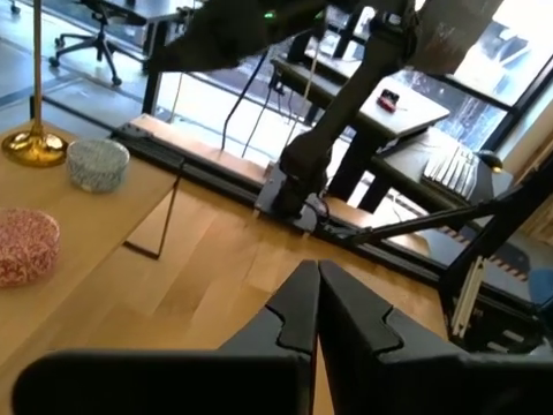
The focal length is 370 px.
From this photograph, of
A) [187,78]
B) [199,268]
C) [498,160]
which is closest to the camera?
[199,268]

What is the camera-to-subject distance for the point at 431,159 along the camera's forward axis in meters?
1.11

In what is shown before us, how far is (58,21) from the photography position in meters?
3.10

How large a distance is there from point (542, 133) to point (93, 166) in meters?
3.42

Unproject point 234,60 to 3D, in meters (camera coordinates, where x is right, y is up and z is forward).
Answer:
(-0.042, 0.146, 0.373)

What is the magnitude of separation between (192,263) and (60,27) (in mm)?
3355

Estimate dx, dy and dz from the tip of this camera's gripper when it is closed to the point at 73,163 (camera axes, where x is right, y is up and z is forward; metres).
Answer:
(-0.222, 0.066, 0.278)

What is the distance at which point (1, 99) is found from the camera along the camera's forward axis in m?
2.10

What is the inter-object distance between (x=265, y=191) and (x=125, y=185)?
361 mm

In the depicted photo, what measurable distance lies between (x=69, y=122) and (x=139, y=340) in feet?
6.83

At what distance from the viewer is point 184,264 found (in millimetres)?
568

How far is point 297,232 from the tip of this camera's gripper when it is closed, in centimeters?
62.7

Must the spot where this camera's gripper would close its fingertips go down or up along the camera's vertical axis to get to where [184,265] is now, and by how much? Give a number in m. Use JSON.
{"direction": "down", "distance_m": 0.068}

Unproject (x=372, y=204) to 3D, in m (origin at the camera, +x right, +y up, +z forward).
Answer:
(0.315, 0.009, 1.221)

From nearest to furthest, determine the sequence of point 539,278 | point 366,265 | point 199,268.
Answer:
point 199,268, point 366,265, point 539,278

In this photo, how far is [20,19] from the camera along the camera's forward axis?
2.98 meters

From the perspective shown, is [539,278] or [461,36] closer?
[461,36]

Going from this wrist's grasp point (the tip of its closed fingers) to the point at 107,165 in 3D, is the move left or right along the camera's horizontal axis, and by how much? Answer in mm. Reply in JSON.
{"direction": "left", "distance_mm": 190}

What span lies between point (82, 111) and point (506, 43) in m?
3.22

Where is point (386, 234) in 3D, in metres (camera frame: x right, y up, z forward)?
(0.209, -0.052, 0.704)

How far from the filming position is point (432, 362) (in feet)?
0.13

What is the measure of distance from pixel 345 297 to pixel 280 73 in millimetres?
1130

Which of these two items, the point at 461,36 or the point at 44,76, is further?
the point at 44,76

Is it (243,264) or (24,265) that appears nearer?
(24,265)

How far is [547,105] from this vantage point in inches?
109.95

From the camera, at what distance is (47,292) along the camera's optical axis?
0.30 meters

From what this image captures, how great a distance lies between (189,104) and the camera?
286.0 cm
